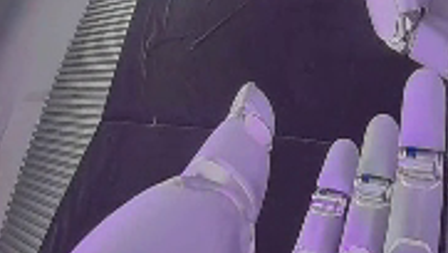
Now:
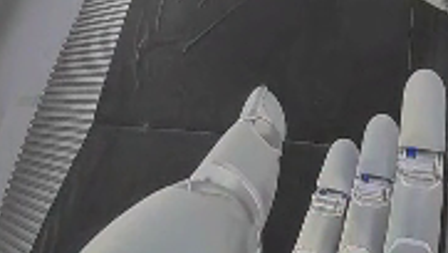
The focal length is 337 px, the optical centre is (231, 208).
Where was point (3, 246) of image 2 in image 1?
[13, 241]
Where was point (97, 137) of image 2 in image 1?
[106, 133]
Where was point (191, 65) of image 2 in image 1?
[199, 63]
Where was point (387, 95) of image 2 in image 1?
[388, 95]
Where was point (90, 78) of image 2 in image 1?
[98, 74]
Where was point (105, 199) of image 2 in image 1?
[114, 195]
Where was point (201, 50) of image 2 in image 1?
[209, 48]
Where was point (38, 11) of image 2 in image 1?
[45, 6]
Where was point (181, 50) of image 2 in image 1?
[189, 48]
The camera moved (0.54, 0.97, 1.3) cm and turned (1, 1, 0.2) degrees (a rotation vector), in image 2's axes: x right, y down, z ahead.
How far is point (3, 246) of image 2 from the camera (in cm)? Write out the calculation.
In image 1: (13, 241)
Lens distortion: too large to triangulate
Depth ≈ 125.8 cm
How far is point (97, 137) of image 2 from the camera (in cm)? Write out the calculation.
In image 1: (106, 133)
Lens distortion: too large to triangulate
Depth ≈ 113.9 cm
